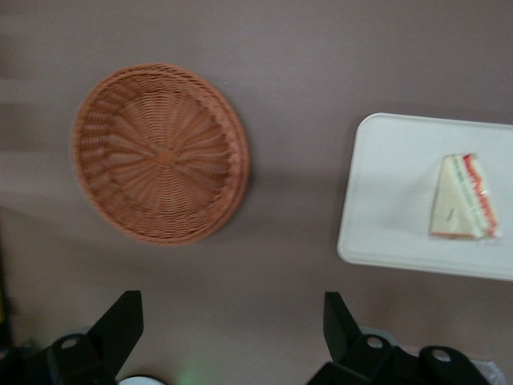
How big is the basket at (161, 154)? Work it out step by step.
True span ≈ 29.0 cm
Opposite edges: (160, 64), (160, 244)
Apparent span = 244 − 64 = 180 px
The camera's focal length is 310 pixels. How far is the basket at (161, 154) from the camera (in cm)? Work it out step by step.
Distance = focal length × true span ÷ apparent span = 310 × 29.0 ÷ 180 = 49.9 cm
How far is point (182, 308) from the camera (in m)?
0.631
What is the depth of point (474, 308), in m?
0.582
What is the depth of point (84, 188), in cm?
52.0
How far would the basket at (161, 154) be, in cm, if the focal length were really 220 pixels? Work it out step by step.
Distance = focal length × true span ÷ apparent span = 220 × 29.0 ÷ 180 = 35.4 cm
